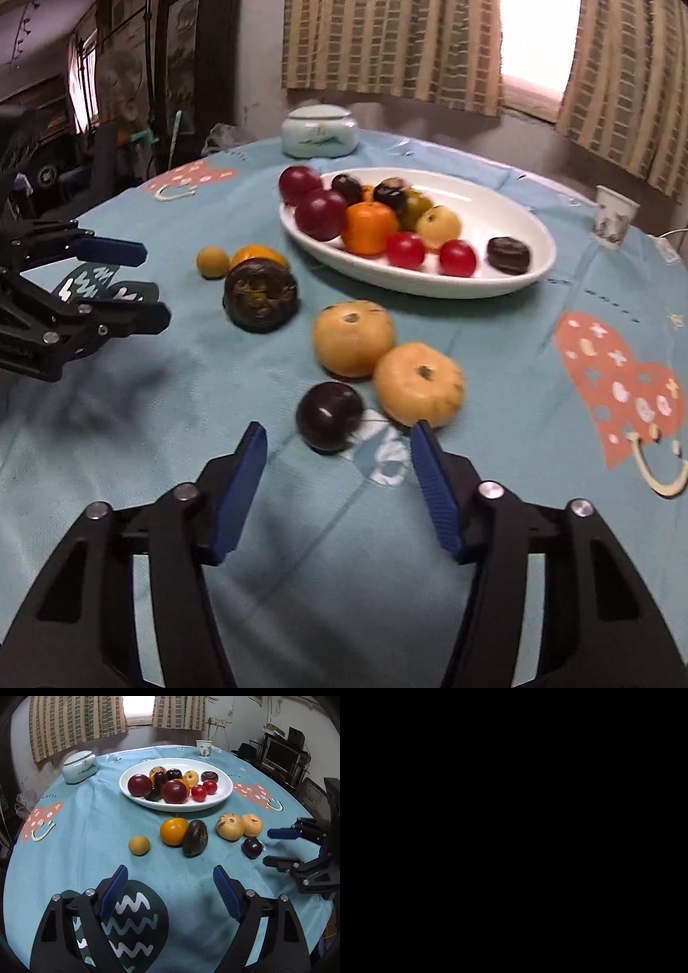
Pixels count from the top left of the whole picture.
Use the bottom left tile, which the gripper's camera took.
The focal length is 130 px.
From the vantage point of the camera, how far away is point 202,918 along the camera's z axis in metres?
0.112

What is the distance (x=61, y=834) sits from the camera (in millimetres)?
176

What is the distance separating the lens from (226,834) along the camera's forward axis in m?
0.180

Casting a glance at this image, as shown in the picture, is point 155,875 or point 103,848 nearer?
point 155,875

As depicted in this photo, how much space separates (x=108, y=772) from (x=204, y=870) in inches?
15.81

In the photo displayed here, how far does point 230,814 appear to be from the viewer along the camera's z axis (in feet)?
0.619

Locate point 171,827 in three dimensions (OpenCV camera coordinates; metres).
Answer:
(0.002, -0.004, 0.162)

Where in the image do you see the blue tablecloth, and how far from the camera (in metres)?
[64, 849], 0.157 metres

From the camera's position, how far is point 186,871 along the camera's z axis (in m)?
0.153

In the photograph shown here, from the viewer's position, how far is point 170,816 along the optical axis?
21.7cm

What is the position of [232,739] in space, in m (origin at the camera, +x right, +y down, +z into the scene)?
(0.692, -1.002, 1.050)

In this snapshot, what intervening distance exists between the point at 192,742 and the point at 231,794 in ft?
3.460

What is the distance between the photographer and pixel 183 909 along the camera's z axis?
12.0cm

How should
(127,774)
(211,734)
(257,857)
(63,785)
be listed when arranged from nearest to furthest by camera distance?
(257,857) < (127,774) < (63,785) < (211,734)

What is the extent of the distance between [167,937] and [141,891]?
59 millimetres

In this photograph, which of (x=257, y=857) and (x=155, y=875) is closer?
(x=155, y=875)

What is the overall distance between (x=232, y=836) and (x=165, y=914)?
13.8 cm

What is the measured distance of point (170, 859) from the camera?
0.540ft
